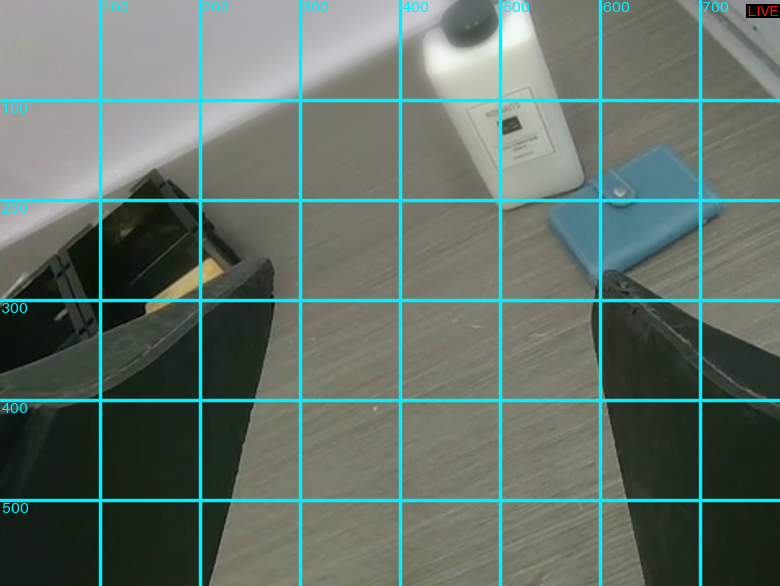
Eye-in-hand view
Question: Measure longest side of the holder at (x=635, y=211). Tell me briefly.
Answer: Roughly 10.7 centimeters.

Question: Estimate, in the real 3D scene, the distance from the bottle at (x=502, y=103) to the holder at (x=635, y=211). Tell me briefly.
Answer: I'd say 12.4 centimeters.

